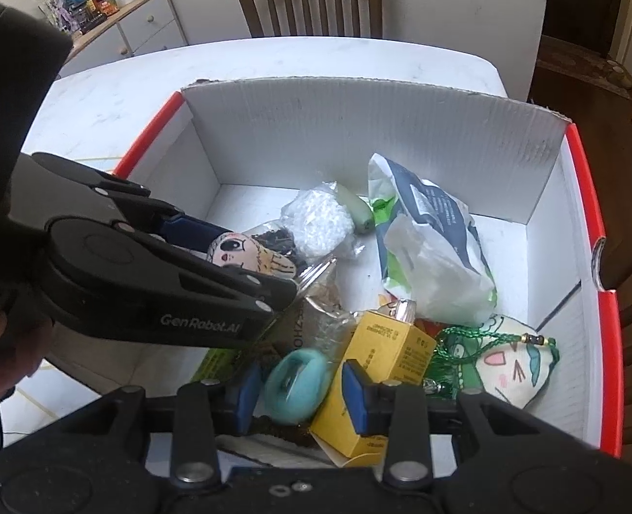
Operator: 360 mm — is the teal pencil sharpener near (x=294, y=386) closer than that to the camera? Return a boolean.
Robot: true
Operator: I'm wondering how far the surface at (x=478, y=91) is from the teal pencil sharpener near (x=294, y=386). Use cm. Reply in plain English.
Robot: Straight-line distance, the teal pencil sharpener near (x=294, y=386) to the surface at (x=478, y=91): 39.4 cm.
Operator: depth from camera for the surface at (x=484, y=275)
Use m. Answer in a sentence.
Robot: Measured from the camera, the surface at (x=484, y=275) is 0.187 m away.
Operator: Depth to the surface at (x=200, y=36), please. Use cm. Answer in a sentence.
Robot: Looking through the camera, the surface at (x=200, y=36) is about 118.6 cm away.
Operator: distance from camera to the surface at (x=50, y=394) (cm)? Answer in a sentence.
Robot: The depth of the surface at (x=50, y=394) is 23.5 cm.
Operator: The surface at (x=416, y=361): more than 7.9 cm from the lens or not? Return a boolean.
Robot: true
